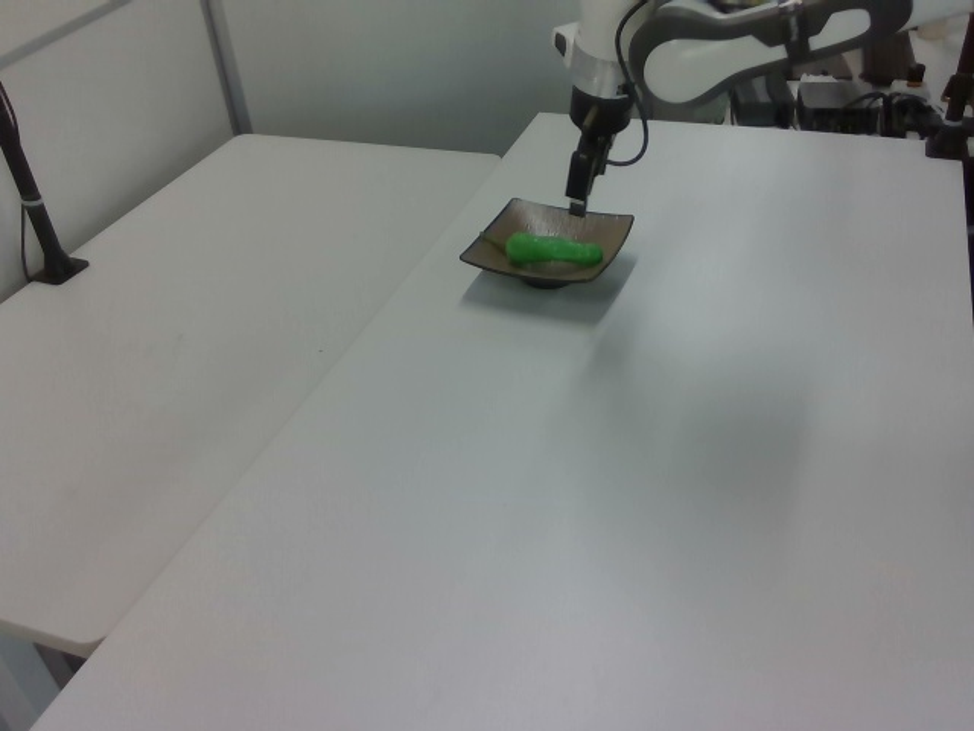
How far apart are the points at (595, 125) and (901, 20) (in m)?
0.354
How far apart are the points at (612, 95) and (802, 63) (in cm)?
23.1
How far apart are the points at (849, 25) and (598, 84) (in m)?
0.284
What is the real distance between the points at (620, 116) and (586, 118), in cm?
3.9
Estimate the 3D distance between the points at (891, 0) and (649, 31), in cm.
21.8
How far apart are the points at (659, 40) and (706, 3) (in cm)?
6.6
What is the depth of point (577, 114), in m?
1.099
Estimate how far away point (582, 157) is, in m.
1.097
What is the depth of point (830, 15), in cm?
84.8
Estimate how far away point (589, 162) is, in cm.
109.6
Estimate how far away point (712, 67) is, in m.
0.899
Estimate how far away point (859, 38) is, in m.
0.859
